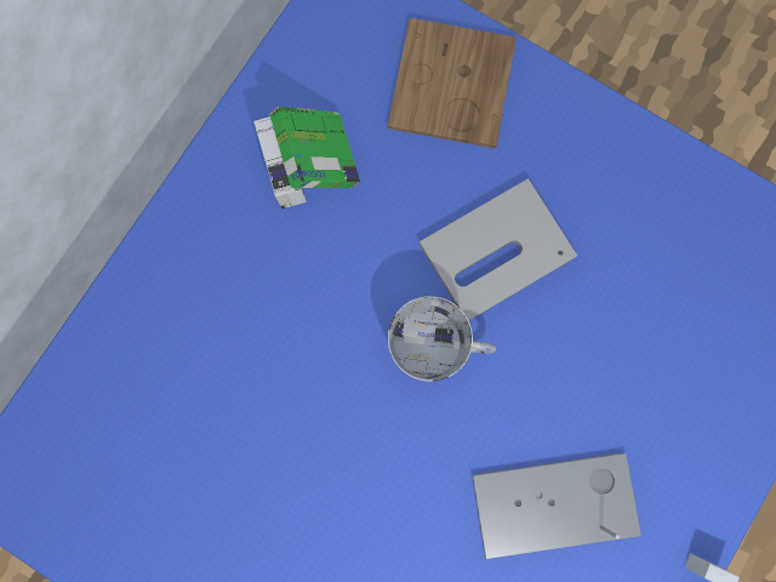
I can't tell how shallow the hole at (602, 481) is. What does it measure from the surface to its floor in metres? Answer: 0.008 m
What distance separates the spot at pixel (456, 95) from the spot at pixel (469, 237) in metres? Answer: 0.189 m
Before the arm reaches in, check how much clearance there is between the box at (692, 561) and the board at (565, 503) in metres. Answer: 0.064 m
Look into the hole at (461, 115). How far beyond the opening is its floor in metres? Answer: 0.005 m
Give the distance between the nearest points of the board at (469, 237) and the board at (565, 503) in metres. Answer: 0.185 m
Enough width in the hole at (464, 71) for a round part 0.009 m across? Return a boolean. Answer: true
